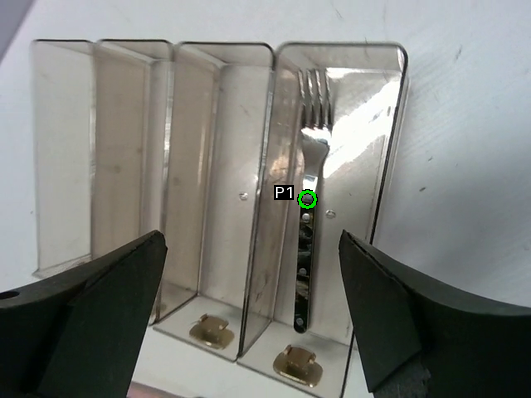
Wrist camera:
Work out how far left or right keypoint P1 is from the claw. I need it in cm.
Right: 3.9 cm
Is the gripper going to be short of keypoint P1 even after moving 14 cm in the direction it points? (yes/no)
No
